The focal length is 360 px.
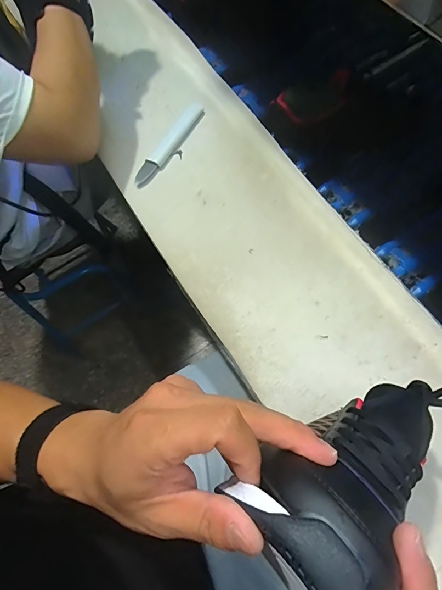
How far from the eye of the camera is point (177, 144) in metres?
0.557

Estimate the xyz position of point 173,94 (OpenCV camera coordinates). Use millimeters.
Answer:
(-79, -331, 594)

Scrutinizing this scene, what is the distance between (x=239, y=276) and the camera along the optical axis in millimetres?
479

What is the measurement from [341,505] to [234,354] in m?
0.262

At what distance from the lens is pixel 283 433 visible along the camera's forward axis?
0.203 metres

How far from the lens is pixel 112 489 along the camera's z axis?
19.4cm

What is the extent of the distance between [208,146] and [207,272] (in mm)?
212

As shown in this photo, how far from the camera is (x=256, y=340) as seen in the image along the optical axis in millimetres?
444

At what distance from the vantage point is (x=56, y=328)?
3.963ft

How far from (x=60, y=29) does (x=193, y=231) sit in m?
0.294

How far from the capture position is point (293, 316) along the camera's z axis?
0.451m

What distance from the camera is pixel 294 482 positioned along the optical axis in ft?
0.633

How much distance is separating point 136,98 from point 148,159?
0.139 meters

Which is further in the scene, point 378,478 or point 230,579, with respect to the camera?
point 230,579

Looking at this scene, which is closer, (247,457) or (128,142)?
(247,457)

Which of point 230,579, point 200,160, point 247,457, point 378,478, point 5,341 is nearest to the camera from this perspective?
point 247,457

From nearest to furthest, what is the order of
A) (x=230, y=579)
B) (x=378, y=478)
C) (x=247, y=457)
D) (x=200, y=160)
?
(x=247, y=457) < (x=378, y=478) < (x=230, y=579) < (x=200, y=160)

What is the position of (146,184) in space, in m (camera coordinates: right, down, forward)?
(-0.111, -0.165, 0.537)

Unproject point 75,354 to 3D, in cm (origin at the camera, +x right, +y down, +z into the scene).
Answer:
(-49.3, 20.2, 122.1)

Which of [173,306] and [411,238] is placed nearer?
[411,238]

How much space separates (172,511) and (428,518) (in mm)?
308

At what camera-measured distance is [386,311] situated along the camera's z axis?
1.443 feet

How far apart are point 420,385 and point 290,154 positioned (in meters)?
0.438
